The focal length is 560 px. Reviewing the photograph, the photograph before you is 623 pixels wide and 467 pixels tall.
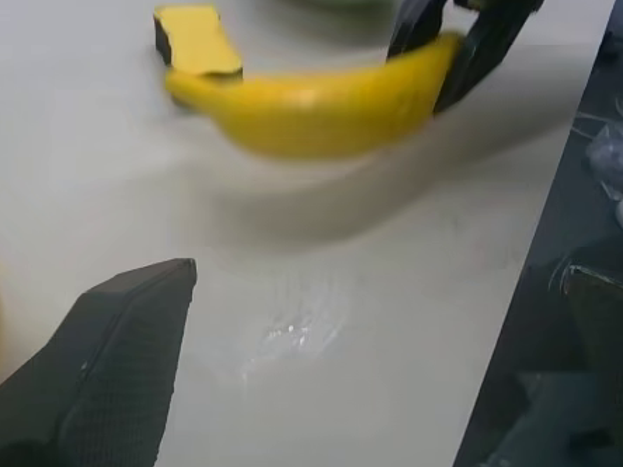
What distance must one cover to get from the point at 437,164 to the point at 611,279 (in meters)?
0.186

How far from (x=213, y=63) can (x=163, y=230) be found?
3.44 inches

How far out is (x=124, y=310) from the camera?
0.073m

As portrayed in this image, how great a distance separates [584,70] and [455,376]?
241mm

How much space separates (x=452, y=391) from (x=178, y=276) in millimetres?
132

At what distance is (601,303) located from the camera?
88 millimetres

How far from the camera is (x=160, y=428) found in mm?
86

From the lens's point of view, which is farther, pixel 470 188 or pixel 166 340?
pixel 470 188

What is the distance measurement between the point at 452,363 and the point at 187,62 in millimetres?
177

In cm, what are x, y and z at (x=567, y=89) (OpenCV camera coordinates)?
(15.3, -8.7, 32.4)

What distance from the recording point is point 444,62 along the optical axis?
0.233 m

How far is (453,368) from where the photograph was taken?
201 mm

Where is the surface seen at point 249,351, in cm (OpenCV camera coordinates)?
(-2.2, 4.2, 19.6)

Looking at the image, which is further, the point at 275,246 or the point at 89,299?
the point at 275,246

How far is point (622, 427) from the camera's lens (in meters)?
0.079

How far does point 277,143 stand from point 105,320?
0.471 ft

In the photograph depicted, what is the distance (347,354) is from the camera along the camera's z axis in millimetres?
200

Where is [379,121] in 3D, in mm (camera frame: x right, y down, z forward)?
(26, -43, 212)

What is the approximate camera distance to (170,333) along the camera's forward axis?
8.9 centimetres

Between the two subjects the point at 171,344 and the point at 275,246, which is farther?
the point at 275,246

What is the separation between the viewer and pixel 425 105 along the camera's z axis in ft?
0.746
